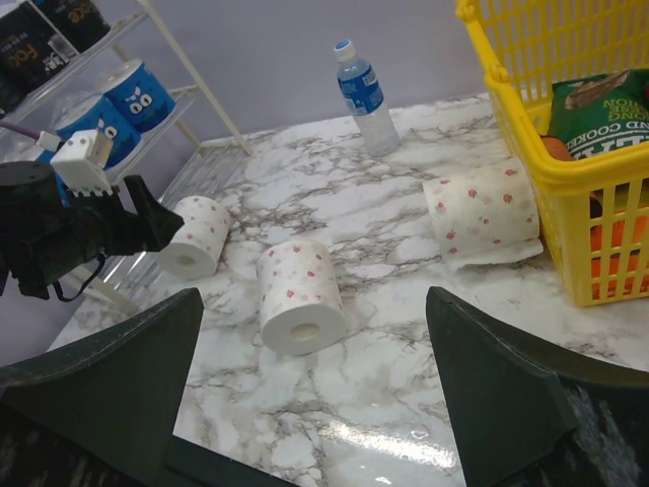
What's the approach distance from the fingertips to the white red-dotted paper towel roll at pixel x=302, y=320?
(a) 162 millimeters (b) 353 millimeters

(a)

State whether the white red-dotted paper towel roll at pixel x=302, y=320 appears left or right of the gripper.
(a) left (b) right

(a)

